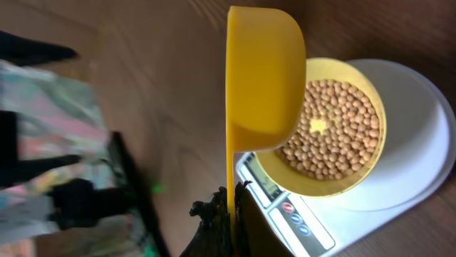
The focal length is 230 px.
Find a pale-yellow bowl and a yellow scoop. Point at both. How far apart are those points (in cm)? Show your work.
Pale-yellow bowl: pixel (325, 68), depth: about 20.2 cm
Yellow scoop: pixel (265, 40), depth: about 8.6 cm
Offset across the image: about 7.5 cm
Depth offset = 20.2 - 8.6 = 11.6 cm
Distance = sqrt(offset across the image^2 + depth offset^2) = sqrt(7.5^2 + 11.6^2) = 13.8 cm
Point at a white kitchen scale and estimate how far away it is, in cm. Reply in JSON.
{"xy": [318, 225], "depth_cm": 24.7}
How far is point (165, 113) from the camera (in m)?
0.50
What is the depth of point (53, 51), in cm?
20.7
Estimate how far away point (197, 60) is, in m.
0.44
